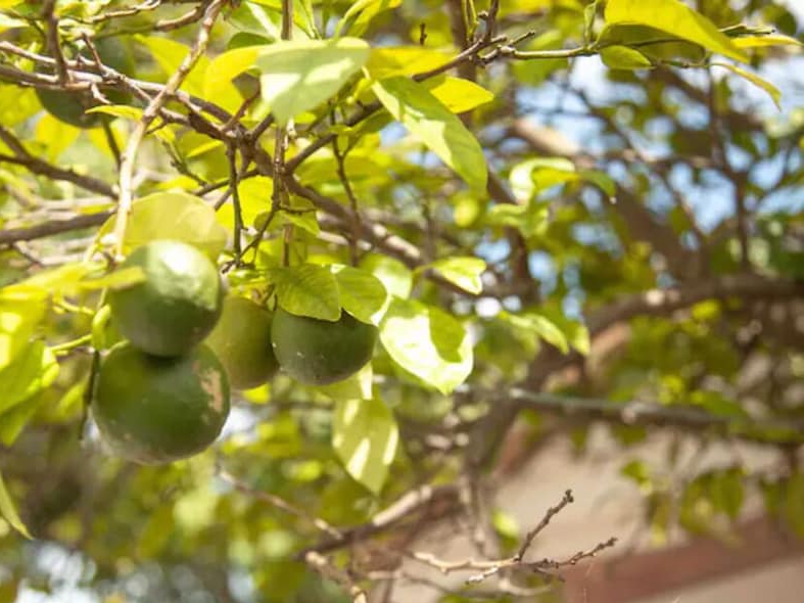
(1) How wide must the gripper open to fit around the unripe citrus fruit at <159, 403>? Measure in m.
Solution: 0.064
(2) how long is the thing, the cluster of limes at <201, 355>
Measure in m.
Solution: 0.131
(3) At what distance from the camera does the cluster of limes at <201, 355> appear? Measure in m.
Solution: 0.733
